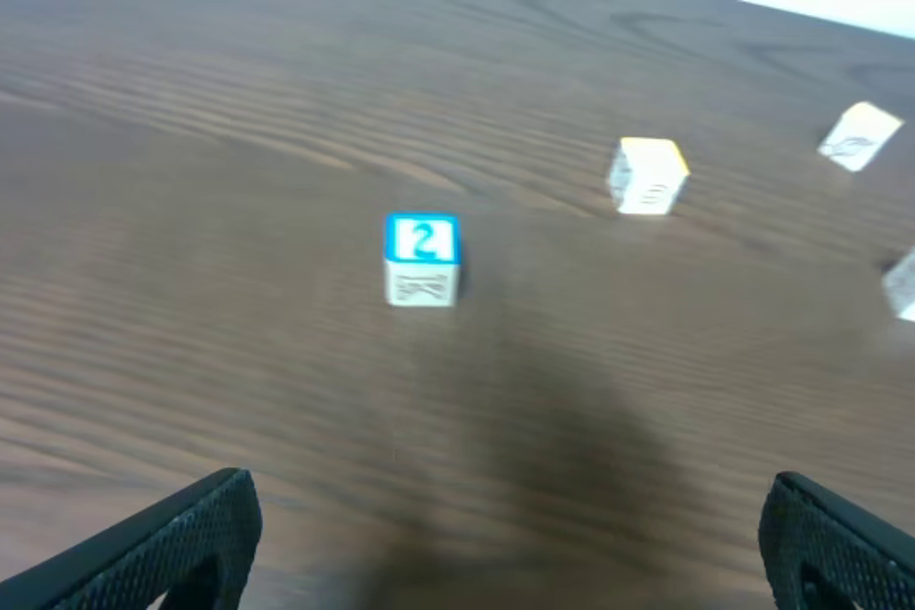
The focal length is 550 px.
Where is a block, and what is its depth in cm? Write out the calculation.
Pixel: (424, 231)
Opposite edges: (422, 214), (422, 305)
Apparent size = 305 - 214 = 91 px
True size ≈ 4.1 cm
Distance = focal length · true size / apparent size = 550 · 4.1 / 91 = 24.8 cm
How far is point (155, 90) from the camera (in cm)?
31.9
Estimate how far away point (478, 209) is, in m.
0.299
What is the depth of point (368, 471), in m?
0.206
